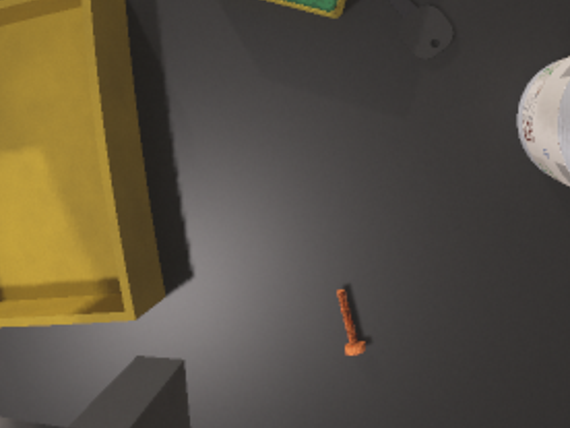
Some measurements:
Looking through the camera, pixel (x=362, y=36) is about 298 millimetres away.
The depth at the bolt at (x=352, y=335) is 314 millimetres.
The camera is separated from pixel (x=79, y=269) by 340 millimetres.
The tray at (x=29, y=160) is at a depth of 336 millimetres.
Pixel (x=259, y=263) appears at a camera distance of 324 millimetres.
The distance separating the bolt at (x=352, y=335) and the tray at (x=29, y=160) is roughly 183 millimetres.
From the viewpoint of this photo, pixel (x=13, y=313) is 321 millimetres away.
Pixel (x=46, y=145) has a depth from the camera of 333 millimetres.
